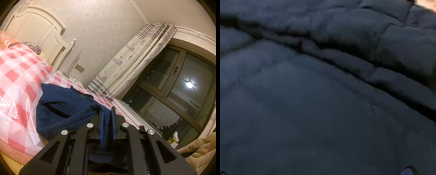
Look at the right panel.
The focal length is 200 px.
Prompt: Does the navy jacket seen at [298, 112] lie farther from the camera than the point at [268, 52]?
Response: no

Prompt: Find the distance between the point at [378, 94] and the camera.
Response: about 0.166 m

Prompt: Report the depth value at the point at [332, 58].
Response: about 0.196 m

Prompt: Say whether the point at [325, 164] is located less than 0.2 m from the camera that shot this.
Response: yes

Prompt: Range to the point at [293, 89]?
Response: about 0.167 m

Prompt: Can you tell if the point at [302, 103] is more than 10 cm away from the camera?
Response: yes

